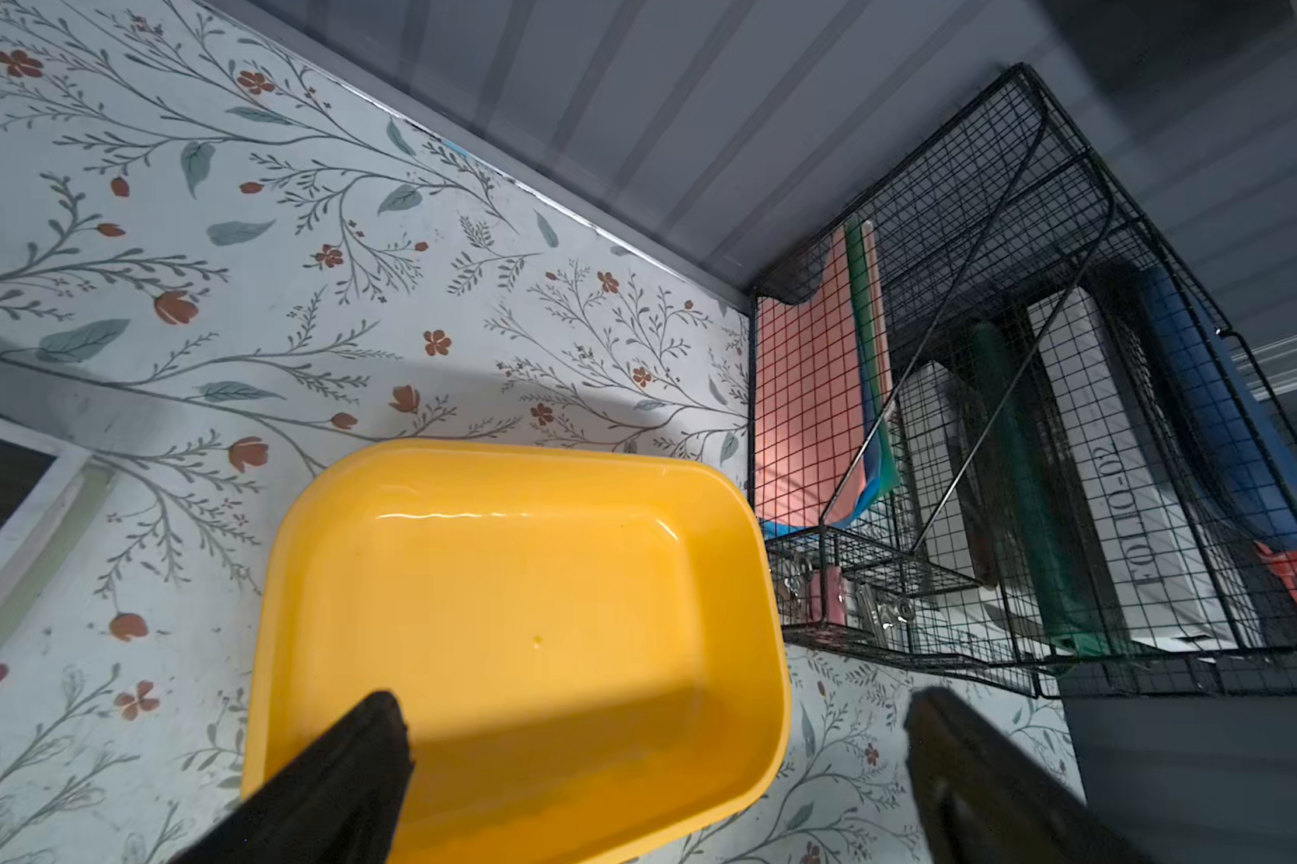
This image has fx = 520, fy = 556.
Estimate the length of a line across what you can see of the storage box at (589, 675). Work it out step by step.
Real span ≈ 24.1 cm
Edges: (256, 651), (791, 690)
Apparent span = √((791 − 256)² + (690 − 651)²) = 536 px
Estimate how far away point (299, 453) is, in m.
0.254
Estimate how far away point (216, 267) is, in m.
0.262
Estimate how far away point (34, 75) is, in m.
0.247
